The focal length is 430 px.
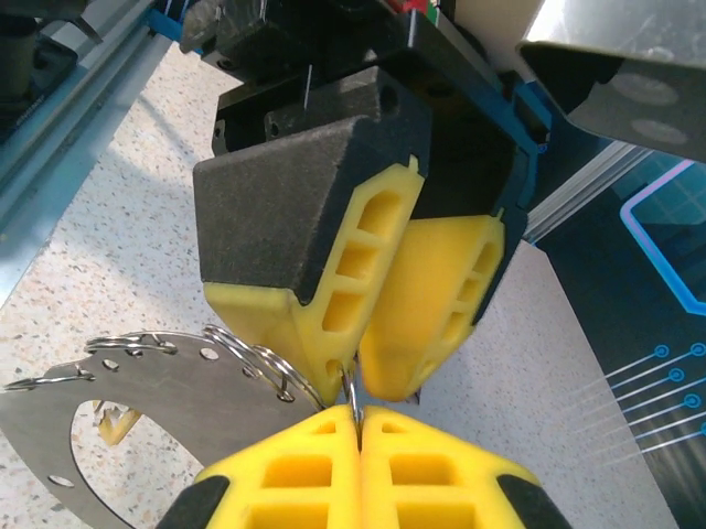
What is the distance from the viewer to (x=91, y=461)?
0.221 m

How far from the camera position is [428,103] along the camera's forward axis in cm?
10.2

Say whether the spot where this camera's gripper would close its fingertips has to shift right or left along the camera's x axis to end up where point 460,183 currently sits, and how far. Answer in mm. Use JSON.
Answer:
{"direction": "right", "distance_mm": 31}

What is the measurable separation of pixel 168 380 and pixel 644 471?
2.114 ft

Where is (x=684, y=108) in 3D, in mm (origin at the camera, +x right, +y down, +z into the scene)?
(59, -29, 76)

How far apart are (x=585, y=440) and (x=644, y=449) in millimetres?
133

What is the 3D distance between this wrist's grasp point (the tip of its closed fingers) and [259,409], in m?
0.027

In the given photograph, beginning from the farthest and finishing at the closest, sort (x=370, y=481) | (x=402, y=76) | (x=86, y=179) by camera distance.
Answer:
(x=86, y=179), (x=402, y=76), (x=370, y=481)

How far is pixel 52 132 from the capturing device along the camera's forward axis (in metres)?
0.345

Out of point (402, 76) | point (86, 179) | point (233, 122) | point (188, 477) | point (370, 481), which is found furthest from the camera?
point (86, 179)

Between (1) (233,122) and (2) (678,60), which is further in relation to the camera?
(1) (233,122)

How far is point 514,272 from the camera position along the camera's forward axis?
68.2 centimetres

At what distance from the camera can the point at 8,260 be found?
262 millimetres

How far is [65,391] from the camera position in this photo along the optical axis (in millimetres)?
111

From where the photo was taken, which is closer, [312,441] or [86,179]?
[312,441]

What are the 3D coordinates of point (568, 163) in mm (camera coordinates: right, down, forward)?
(380, -187, 762)

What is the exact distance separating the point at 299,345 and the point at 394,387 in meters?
0.053

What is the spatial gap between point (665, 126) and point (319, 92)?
0.071 meters

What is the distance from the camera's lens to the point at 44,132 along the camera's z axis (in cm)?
33.8

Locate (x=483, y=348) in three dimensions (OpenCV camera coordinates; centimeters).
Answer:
(14.9, 9.2, 49.9)

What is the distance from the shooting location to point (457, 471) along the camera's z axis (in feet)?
0.219

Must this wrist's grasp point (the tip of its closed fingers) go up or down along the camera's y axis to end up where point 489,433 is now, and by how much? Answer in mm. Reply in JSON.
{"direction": "down", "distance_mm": 124}

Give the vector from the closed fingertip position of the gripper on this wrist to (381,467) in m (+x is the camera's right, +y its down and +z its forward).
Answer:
(0.003, -0.004, -0.027)

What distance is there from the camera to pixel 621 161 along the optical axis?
728mm

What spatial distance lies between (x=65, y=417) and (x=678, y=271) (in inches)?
28.98

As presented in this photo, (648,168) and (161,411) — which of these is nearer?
(161,411)

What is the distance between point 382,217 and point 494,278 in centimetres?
5.9
